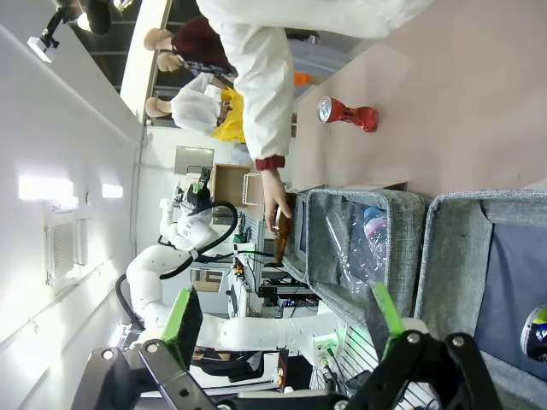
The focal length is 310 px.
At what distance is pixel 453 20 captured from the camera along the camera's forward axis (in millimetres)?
352

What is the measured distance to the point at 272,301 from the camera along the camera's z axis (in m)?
2.552

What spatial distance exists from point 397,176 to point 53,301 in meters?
2.943

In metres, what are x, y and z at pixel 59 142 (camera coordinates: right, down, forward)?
(-2.042, -0.655, 2.387)

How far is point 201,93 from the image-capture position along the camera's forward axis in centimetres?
248.1

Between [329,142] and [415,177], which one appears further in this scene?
[329,142]

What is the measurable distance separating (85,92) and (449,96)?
3.601 meters

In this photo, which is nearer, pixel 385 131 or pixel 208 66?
pixel 385 131

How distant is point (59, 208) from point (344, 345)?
2.749 m

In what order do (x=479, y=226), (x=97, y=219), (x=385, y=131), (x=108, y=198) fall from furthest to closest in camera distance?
(x=108, y=198), (x=97, y=219), (x=385, y=131), (x=479, y=226)

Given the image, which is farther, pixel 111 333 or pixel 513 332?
pixel 111 333

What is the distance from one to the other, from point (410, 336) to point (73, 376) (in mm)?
3487

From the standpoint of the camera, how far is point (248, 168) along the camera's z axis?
8.215ft

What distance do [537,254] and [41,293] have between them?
294.7cm

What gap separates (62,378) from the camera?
2.122m

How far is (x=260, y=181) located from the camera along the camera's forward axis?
2323 mm

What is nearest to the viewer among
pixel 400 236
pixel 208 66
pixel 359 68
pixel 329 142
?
pixel 400 236

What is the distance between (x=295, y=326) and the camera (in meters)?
1.011

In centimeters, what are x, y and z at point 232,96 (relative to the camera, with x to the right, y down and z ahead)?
(-34.5, -95.7, 245.1)

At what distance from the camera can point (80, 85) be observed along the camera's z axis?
2669 millimetres

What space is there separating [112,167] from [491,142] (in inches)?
184.38

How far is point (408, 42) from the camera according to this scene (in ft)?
1.546

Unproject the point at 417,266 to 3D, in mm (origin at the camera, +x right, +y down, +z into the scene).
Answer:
(210, 82, 413)
